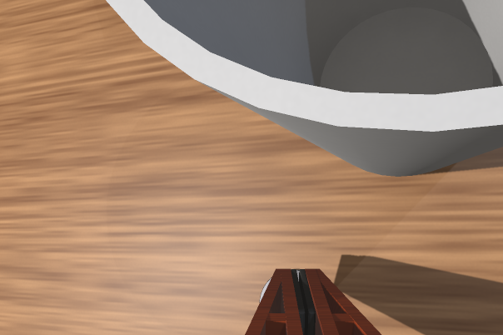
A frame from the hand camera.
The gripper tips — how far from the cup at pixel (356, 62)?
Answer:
7.9 cm.
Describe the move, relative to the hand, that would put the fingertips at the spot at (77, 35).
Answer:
Left 9.6 cm, up 8.2 cm and forward 8.8 cm.
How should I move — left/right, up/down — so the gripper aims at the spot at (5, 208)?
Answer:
Left 13.1 cm and up 0.3 cm.
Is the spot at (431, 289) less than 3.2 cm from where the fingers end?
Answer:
No.
